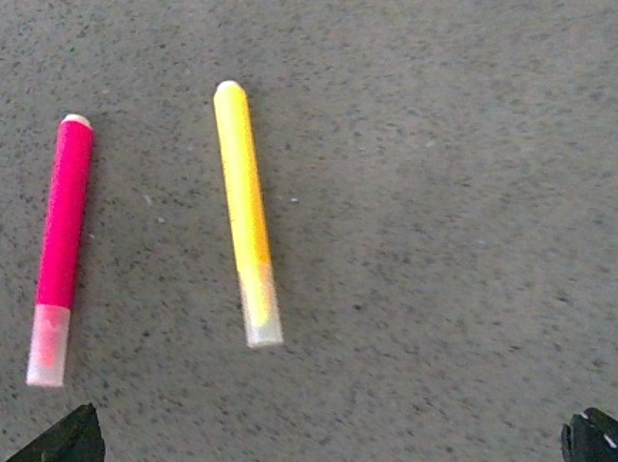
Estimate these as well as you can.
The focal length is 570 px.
Operator: Would it be false to say the pink pen at pixel column 76, row 134 is to the left of the yellow marker at pixel column 231, row 111 from the camera's view?
Robot: no
Operator: Should the camera swing right or left to bring the pink pen at pixel column 76, row 134 toward the centre of the view?
Robot: left
